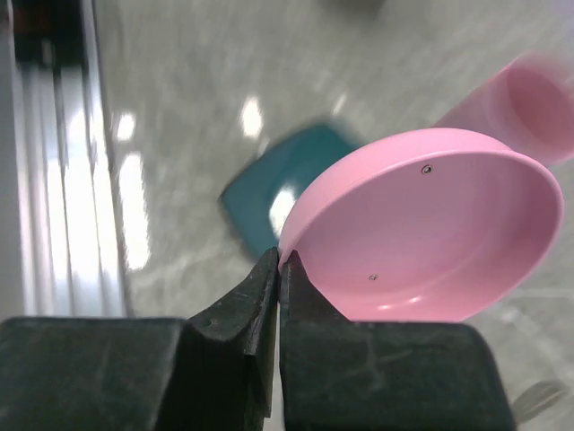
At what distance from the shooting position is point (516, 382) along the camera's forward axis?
0.417 m

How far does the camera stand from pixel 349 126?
1.473ft

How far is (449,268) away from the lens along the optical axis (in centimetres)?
17.2

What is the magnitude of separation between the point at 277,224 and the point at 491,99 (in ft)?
0.780

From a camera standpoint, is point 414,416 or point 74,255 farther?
point 74,255

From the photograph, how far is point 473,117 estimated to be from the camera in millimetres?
336

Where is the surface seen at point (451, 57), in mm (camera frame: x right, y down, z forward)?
(228, -226, 505)

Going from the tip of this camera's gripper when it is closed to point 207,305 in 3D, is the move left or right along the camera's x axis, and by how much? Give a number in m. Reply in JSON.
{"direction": "left", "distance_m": 0.085}

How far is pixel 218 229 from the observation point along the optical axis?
39.0cm

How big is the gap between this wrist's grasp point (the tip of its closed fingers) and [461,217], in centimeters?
8.0

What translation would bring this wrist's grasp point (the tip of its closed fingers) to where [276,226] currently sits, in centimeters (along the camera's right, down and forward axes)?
(-1.3, -0.4, 23.7)

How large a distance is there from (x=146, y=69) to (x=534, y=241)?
426 millimetres

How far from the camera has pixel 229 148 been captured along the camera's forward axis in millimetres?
413

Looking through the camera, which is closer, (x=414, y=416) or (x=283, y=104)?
(x=414, y=416)

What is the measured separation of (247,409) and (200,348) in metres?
0.035

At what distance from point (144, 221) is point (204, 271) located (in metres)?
0.084

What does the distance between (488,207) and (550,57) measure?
0.562 m

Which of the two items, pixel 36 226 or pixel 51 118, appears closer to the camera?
pixel 36 226

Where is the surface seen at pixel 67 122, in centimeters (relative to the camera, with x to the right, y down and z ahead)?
(-24.8, -10.0, 38.4)

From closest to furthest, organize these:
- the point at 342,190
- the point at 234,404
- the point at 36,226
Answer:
1. the point at 234,404
2. the point at 342,190
3. the point at 36,226

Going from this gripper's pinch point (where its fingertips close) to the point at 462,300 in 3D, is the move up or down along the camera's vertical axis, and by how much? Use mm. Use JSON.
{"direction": "down", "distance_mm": 23}

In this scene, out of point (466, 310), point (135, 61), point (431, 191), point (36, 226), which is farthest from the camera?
point (135, 61)

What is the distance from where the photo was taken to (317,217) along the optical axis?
0.116 metres

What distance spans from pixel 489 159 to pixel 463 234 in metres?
0.047

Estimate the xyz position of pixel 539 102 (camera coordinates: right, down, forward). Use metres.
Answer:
(0.259, -0.116, 0.367)

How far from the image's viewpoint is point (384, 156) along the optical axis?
0.360 ft

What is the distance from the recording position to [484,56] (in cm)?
51.8
